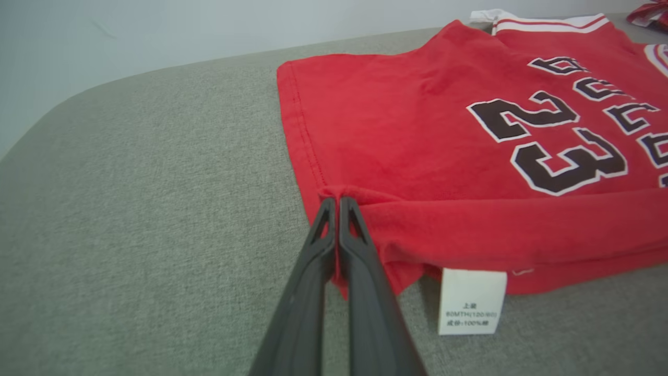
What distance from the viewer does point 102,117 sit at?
0.237 metres

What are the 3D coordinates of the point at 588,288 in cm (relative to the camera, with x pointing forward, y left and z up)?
(11.9, -12.8, -5.3)

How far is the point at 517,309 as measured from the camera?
11.5 centimetres

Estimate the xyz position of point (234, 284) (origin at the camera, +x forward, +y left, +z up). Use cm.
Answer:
(12.8, 4.9, -5.2)

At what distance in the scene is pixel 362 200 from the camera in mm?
120

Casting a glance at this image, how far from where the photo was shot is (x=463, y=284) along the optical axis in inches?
4.18

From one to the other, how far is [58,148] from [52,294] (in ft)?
0.495

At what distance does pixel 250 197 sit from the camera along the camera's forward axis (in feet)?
0.519

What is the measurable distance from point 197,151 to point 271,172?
0.210 ft

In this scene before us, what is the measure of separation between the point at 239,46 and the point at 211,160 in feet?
1.145

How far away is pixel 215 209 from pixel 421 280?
123mm

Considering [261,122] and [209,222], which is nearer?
[209,222]

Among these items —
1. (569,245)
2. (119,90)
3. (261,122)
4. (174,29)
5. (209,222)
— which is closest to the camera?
(569,245)

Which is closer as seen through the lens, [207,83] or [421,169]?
[421,169]

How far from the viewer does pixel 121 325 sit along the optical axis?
0.120 meters

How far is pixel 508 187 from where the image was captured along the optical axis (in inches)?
5.82

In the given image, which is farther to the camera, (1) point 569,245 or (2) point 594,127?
(2) point 594,127

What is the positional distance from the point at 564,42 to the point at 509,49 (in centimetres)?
7.3

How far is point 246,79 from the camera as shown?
0.254 meters

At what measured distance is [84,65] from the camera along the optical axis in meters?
0.403

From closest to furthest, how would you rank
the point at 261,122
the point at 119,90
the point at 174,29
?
the point at 261,122
the point at 119,90
the point at 174,29

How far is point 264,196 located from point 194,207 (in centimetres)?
4.3

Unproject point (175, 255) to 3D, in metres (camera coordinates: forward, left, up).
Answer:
(0.139, 0.086, -0.041)
